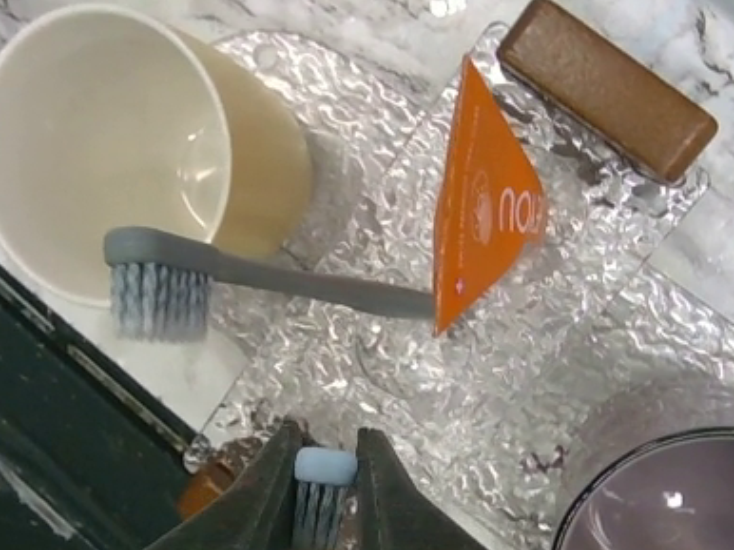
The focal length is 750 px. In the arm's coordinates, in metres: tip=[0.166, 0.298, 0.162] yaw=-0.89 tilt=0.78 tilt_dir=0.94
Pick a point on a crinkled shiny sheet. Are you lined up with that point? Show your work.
Crinkled shiny sheet: pixel (480, 404)
Where the gripper would land if lowered vertically: (412, 381)
Offset right in the image ≈ 0.021 m
Offset up in the image ≈ -0.006 m
Image right, in the arm's axes = (cos(yaw), sin(yaw)) = (cos(-0.89), sin(-0.89)) = (0.629, -0.777)
Image up, in the arm's axes = (-sin(yaw), cos(yaw)) = (0.777, 0.629)
Move = offset right × image right + offset up × image up = 0.021 × (0.629, -0.777) + (-0.006) × (0.777, 0.629) = (0.009, -0.020) m
Target = tip + move = (0.166, 0.298) + (0.009, -0.020) = (0.175, 0.278) m
Length of the move = √(0.009² + (-0.020)²) = 0.022 m
Lined up (within 0.02 m)? 0.022 ≥ 0.02, so no
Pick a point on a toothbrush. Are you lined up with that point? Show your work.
Toothbrush: pixel (162, 271)
Where the gripper would land if lowered vertically: (412, 381)
Offset right in the image ≈ -0.014 m
Offset up in the image ≈ 0.036 m
Image right, in the arm's axes = (cos(yaw), sin(yaw)) = (cos(-0.89), sin(-0.89)) = (0.629, -0.777)
Image up, in the arm's axes = (-sin(yaw), cos(yaw)) = (0.777, 0.629)
Move = offset right × image right + offset up × image up = -0.014 × (0.629, -0.777) + 0.036 × (0.777, 0.629) = (0.019, 0.034) m
Target = tip + move = (0.166, 0.298) + (0.019, 0.034) = (0.185, 0.332) m
Length of the move = √(0.019² + 0.034²) = 0.039 m
Lined up (within 0.02 m)? 0.039 ≥ 0.02, so no
